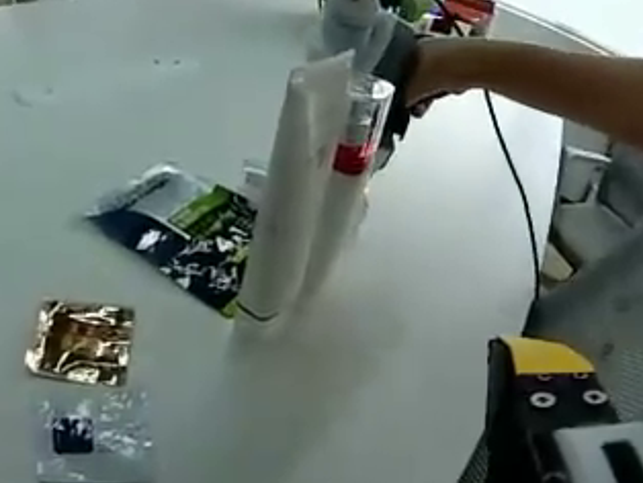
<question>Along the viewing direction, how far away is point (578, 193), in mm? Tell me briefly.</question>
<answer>1600 millimetres.</answer>
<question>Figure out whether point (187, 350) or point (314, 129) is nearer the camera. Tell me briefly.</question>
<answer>Point (314, 129) is in front.</answer>
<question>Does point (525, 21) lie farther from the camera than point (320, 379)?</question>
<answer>yep</answer>
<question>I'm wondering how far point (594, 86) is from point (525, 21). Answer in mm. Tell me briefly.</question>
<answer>Roughly 2214 millimetres in a straight line.</answer>
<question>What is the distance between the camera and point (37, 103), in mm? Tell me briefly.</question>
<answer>I'd estimate 430 millimetres.</answer>
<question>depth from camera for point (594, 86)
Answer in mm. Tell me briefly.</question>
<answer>Close to 277 millimetres.</answer>
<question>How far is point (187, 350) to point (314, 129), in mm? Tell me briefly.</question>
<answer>roughly 165 millimetres</answer>
